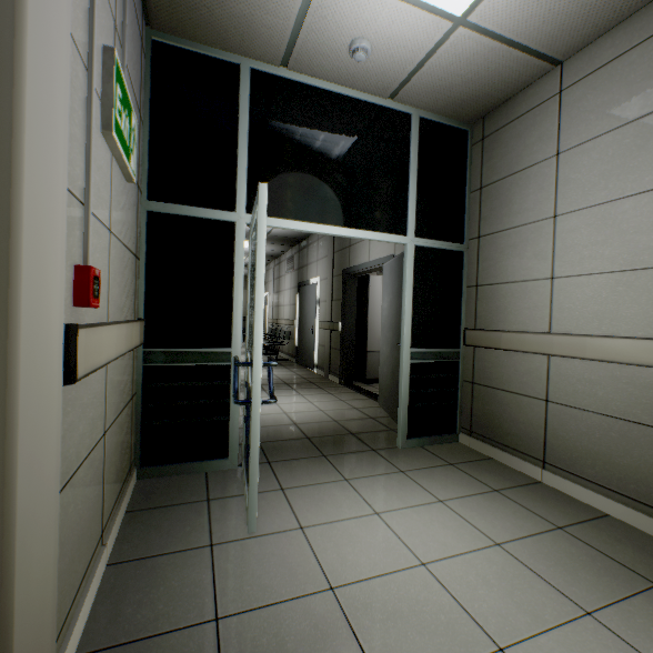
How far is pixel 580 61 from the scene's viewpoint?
101 inches

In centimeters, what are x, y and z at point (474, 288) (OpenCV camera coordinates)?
(151, -39, 354)

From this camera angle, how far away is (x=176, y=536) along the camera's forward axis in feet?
6.58

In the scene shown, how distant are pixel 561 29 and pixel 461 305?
225cm

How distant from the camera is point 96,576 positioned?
5.20 ft

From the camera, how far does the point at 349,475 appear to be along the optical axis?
9.24ft

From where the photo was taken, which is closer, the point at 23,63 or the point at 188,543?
the point at 23,63

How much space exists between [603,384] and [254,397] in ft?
7.66

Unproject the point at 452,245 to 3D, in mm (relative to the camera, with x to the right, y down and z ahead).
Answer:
(1293, -822, 3576)

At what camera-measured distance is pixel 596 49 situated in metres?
2.47

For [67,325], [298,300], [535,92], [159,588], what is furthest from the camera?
[298,300]

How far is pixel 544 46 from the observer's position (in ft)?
8.33

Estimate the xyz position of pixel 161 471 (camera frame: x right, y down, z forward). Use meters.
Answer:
(-1.24, 1.09, 2.73)

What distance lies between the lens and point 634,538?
2057 millimetres

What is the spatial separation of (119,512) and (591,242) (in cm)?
351

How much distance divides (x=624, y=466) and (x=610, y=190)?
185 centimetres

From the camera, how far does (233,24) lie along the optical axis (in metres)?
2.52

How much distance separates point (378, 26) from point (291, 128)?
0.95m

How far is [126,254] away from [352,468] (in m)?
2.29

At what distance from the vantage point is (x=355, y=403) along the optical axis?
207 inches

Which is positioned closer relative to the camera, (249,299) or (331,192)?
(249,299)

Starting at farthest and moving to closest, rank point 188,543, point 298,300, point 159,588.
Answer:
point 298,300 > point 188,543 > point 159,588

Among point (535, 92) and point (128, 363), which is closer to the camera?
point (128, 363)
